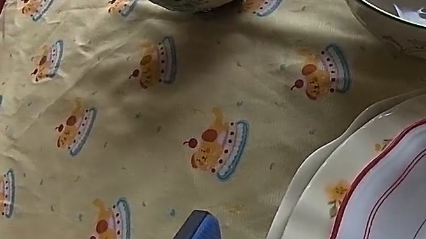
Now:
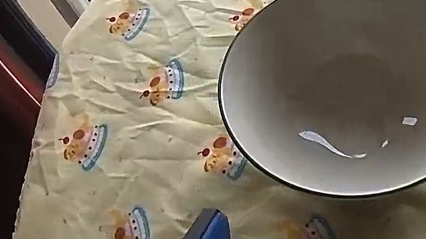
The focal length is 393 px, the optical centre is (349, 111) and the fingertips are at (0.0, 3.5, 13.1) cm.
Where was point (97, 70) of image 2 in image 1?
out of view
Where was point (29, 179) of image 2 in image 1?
out of view
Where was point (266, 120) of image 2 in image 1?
out of view
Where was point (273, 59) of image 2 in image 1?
out of view
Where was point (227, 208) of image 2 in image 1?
[114, 36]
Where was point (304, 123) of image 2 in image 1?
out of view
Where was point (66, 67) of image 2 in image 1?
out of view
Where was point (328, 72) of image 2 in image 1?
out of view
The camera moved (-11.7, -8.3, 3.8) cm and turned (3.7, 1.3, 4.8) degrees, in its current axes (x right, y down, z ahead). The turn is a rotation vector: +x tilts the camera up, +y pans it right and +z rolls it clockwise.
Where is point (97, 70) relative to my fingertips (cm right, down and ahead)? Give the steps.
In image 1: out of view, so can't triangulate
Depth ≈ 26.5 cm
Right of the camera ≈ -20.1 cm
Down from the camera ≈ -3.2 cm
From the fingertips = (right, down, depth) − fingertips = (-20.1, -3.2, 26.5) − (0.0, 3.5, 13.1) = (-20.1, -6.7, 13.4) cm
If I closed now, would that point be between the fingertips? no
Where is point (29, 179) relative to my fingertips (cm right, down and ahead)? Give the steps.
In image 1: out of view, so can't triangulate
Depth ≈ 21.1 cm
Right of the camera ≈ -23.2 cm
Down from the camera ≈ 5.0 cm
From the fingertips = (right, down, depth) − fingertips = (-23.2, 5.0, 21.1) − (0.0, 3.5, 13.1) = (-23.2, 1.5, 8.0) cm
If I closed now, would that point be between the fingertips? no
